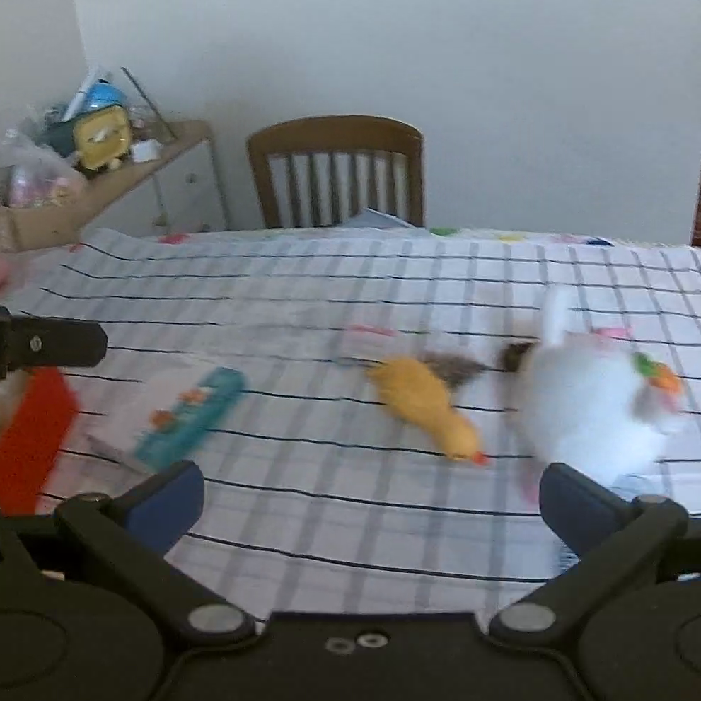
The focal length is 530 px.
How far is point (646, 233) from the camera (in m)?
1.263
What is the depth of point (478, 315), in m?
0.487
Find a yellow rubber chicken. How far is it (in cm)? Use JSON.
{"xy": [411, 390], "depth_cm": 36.6}
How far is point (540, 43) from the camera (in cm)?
103.3
